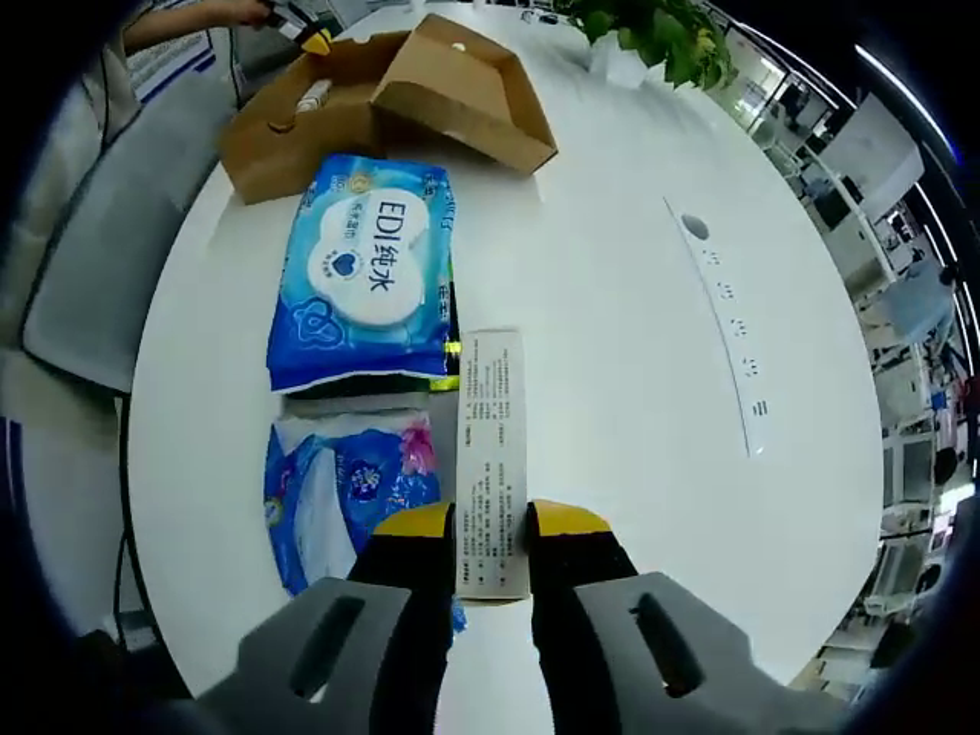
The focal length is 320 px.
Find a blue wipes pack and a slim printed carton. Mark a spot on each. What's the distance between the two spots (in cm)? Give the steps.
Blue wipes pack: pixel (368, 276), depth ≈ 17.3 cm
Slim printed carton: pixel (493, 460), depth ≈ 11.9 cm
Gap across the image ≈ 11.3 cm
Depth gap = 17.3 − 11.9 = 5.4 cm
Distance = √(gap across the image² + depth gap²) = √(11.3² + 5.4²) = 12.5 cm
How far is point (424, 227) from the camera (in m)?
0.20
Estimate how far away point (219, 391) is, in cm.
17.6
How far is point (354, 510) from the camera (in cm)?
11.7
